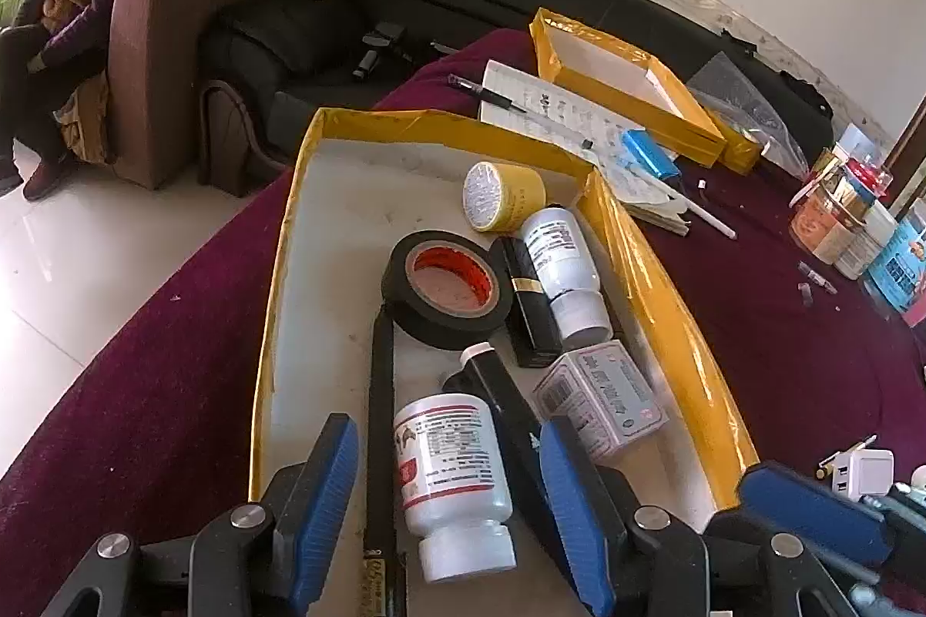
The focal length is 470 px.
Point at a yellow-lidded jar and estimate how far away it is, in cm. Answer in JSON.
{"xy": [504, 196], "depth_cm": 24.8}
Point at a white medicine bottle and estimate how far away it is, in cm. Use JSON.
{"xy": [455, 487], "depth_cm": 13.7}
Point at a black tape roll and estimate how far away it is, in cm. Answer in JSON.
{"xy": [447, 290], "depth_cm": 22.4}
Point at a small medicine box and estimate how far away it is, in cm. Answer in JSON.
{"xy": [601, 399], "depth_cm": 17.7}
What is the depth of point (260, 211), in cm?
23.4
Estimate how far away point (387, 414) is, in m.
0.175
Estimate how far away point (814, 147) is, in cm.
126.9
